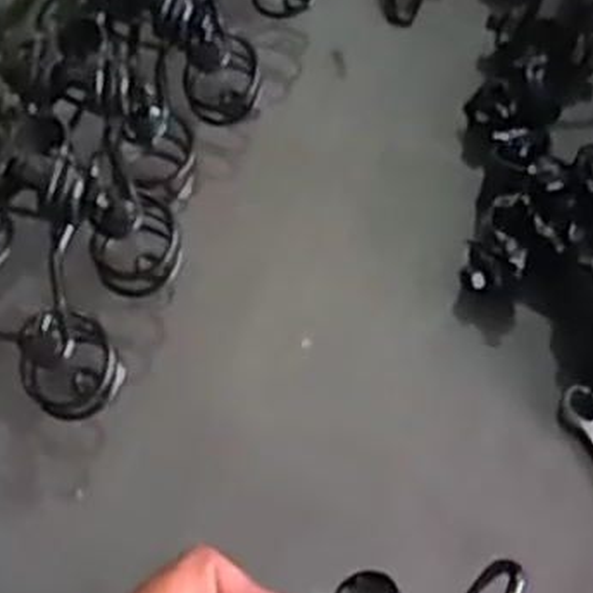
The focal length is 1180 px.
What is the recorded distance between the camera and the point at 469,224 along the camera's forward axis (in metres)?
0.64

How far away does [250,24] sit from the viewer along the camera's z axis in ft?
2.37

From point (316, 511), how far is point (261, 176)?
206mm

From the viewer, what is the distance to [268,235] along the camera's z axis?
63.4 cm

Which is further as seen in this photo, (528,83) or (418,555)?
(528,83)

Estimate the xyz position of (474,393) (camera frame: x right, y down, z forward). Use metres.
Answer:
(0.088, 0.048, 0.584)

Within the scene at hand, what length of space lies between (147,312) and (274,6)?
0.22 metres

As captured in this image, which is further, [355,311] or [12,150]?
[355,311]

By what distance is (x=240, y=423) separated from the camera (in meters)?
0.56

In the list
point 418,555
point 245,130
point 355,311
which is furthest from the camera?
point 245,130

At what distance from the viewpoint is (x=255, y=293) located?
2.002ft

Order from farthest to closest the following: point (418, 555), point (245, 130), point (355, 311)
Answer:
point (245, 130), point (355, 311), point (418, 555)

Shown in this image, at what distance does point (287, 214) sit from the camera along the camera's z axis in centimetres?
64.4

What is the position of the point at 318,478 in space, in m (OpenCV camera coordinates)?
(0.010, 0.083, 0.547)

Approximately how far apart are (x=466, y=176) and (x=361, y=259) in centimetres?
8.7

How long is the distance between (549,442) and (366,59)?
0.888 ft

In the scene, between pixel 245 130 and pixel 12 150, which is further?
pixel 245 130

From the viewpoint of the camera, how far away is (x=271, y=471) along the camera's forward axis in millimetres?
547

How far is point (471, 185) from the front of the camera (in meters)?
0.66

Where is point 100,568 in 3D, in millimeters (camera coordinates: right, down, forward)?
(-85, 118, 514)

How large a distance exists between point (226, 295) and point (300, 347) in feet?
0.16

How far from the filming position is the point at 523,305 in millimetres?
629

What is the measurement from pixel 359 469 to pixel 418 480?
0.090 feet
